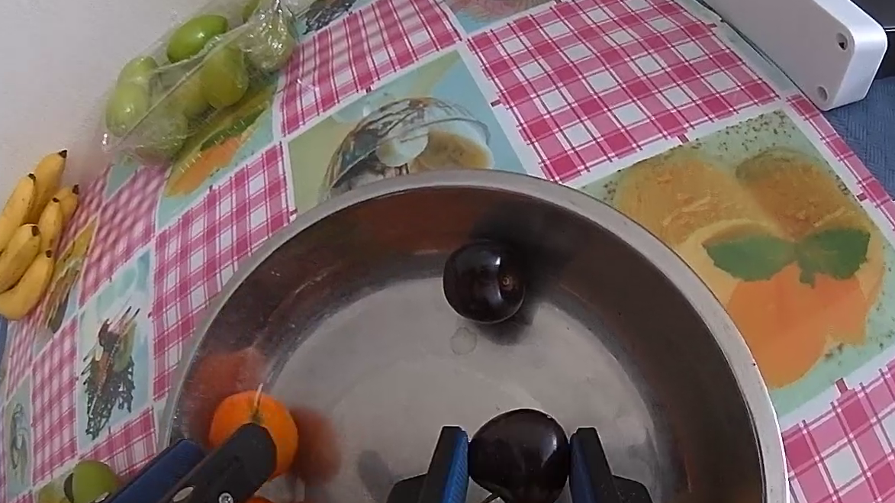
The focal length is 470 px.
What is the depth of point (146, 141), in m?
0.25
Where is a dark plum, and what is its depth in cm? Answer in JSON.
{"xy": [520, 457], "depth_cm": 11.2}
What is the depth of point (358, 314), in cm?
18.7
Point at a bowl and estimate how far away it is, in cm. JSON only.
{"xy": [727, 333], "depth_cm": 11.9}
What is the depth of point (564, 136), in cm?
19.7
